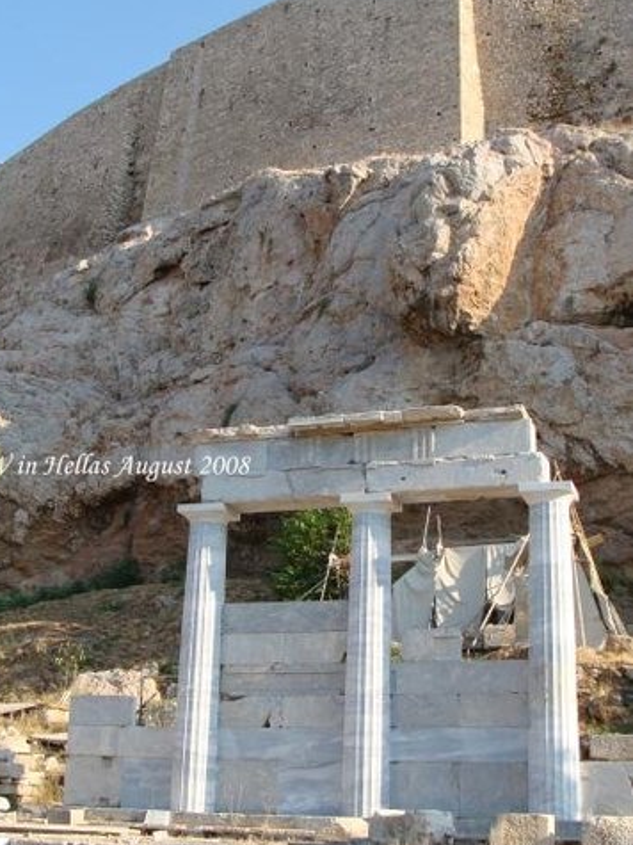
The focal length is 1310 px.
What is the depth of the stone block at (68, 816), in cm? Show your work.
Endpoints: (46, 814), (85, 817)
Actual size ≈ 38.1 cm
Size in pixels = √((85 − 46)² + (817 − 814)²) = 39 px
Depth = focal length × actual size / size in pixels = 1310 × 38.1 / 39 = 1279.8 cm
